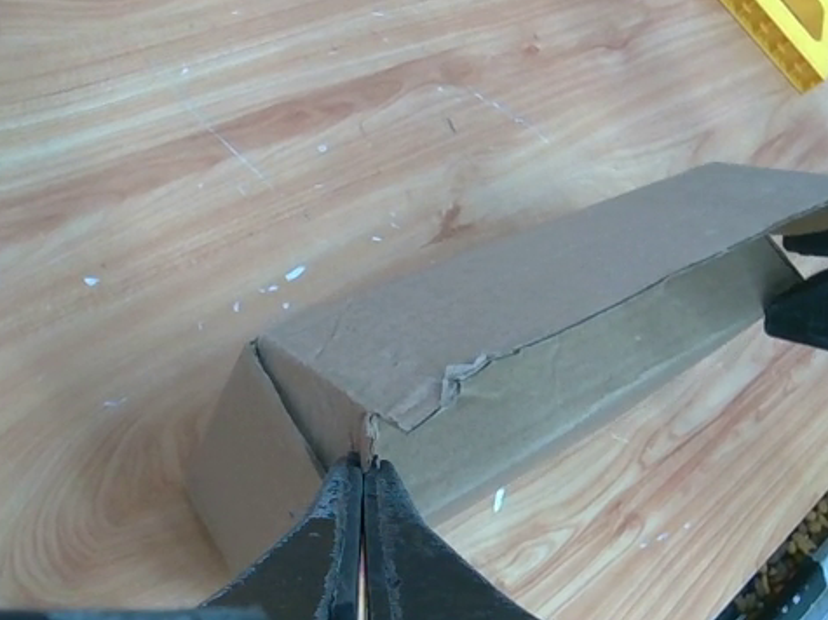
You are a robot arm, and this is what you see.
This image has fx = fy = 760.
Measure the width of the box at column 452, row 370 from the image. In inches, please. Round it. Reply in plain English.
A grasp on the box at column 452, row 370 requires a jaw opening of about 2 inches.
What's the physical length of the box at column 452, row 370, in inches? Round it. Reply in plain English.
The true length of the box at column 452, row 370, not its pixel size, is 7 inches.
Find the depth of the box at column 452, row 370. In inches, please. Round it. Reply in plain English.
The camera's distance to the box at column 452, row 370 comes out to 6 inches.
